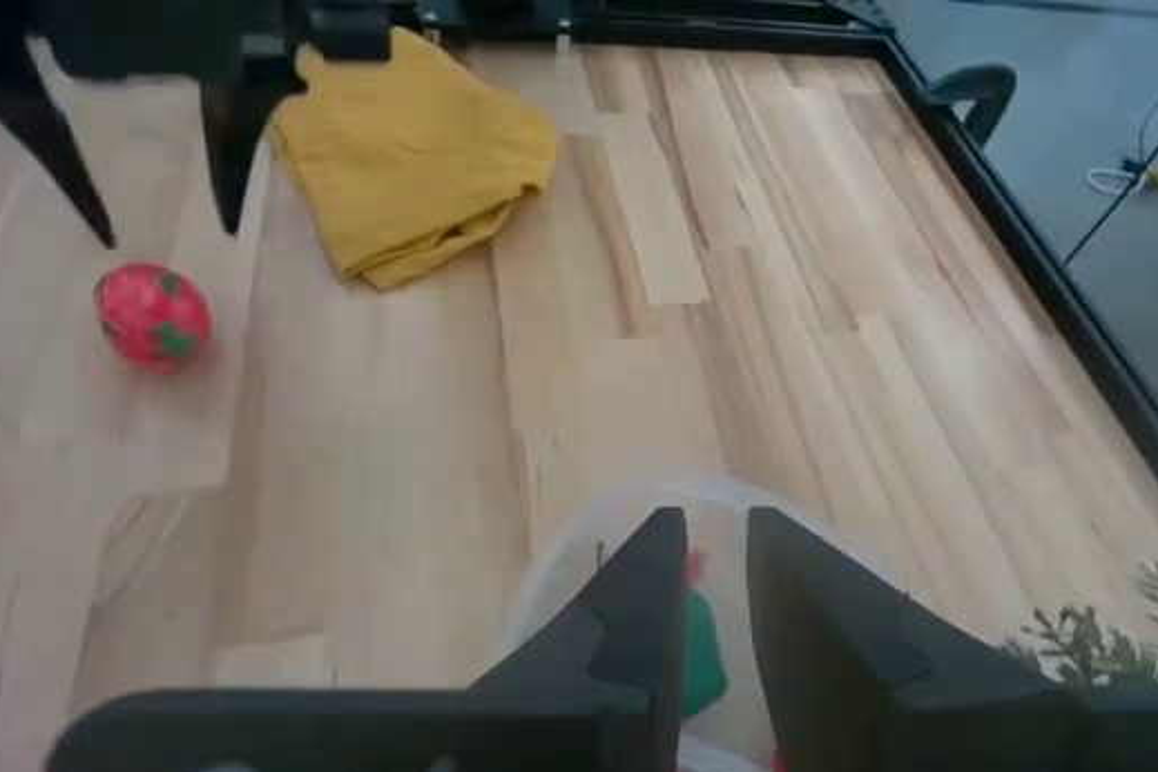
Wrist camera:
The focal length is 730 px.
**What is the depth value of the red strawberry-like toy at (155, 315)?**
34.4cm

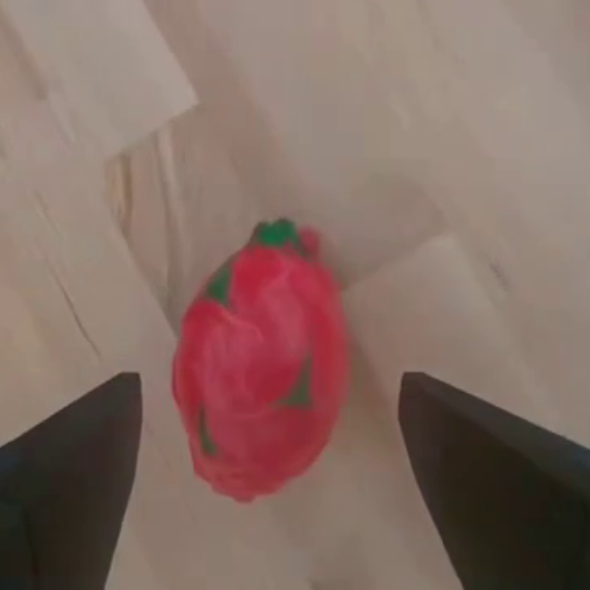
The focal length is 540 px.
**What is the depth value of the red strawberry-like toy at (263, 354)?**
11.8cm

